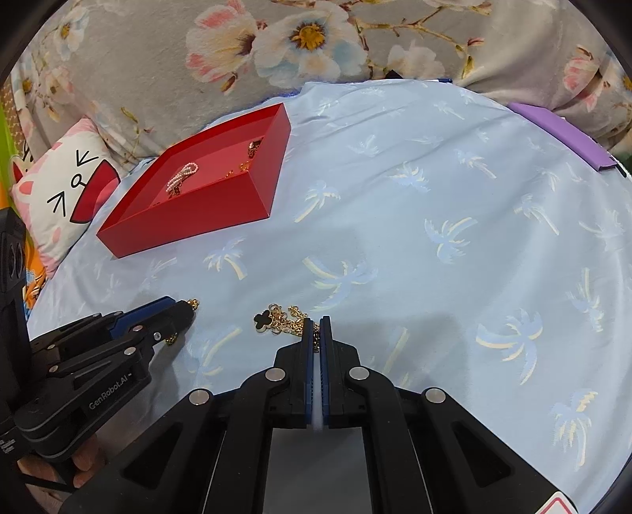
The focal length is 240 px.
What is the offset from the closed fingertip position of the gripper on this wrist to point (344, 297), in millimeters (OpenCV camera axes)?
(14, -18, 14)

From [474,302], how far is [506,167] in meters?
0.18

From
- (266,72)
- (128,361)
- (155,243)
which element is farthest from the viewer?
(266,72)

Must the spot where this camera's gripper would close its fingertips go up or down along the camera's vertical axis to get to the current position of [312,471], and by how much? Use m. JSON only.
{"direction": "down", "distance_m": 0.057}

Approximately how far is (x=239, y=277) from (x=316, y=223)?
0.237 ft

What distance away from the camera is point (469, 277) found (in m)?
0.13

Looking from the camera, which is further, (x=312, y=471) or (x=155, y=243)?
(x=155, y=243)

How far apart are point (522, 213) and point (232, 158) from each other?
0.37 m

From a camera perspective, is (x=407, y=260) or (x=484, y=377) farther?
(x=407, y=260)

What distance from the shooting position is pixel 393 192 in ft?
0.63

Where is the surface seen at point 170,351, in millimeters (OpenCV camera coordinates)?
(-104, 61, 143)

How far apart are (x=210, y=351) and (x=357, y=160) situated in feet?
0.74

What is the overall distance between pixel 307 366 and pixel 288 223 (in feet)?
0.45

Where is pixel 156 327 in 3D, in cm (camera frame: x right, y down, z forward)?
(-9.6, 3.7, 12.0)

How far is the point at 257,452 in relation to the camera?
1.80 inches

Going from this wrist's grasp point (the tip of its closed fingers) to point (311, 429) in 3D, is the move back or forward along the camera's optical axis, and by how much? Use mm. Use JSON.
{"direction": "back", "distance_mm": 31}

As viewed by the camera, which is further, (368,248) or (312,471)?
(368,248)

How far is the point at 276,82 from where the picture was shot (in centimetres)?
40.9

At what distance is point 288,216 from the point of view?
20.7cm

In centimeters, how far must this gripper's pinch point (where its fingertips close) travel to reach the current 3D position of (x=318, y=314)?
1.3

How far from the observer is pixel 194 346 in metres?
0.14

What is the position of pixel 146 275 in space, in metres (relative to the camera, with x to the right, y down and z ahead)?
(-0.176, 0.010, 0.207)

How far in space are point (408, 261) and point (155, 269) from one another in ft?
0.76

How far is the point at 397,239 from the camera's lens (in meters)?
0.16

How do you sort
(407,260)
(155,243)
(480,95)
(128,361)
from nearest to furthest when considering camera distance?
1. (128,361)
2. (407,260)
3. (155,243)
4. (480,95)

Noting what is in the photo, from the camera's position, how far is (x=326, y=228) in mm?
184

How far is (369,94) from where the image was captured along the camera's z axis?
327 mm
